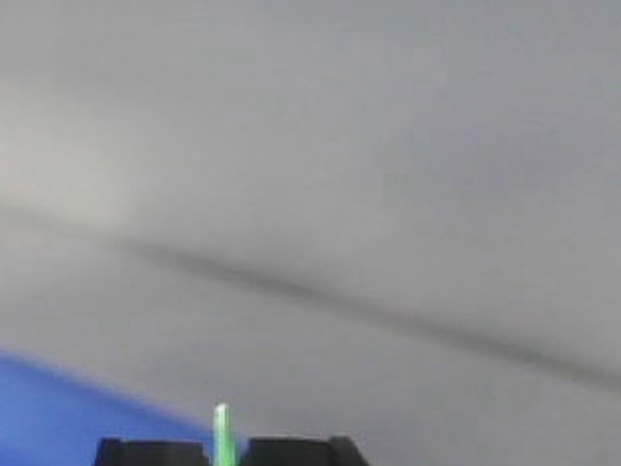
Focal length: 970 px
What's the camera's distance to pixel (452, 18)? Use a full sentence. Pixel (452, 18) has a depth from the camera of 17.9 inches.
What's the camera's distance to pixel (119, 293)? Use a full sentence. Pixel (119, 293) has a depth from the camera of 21.7 inches.
What's the camera's distance to pixel (221, 218)? Use a full sentence. Pixel (221, 218) has a depth from the camera of 22.0 inches.
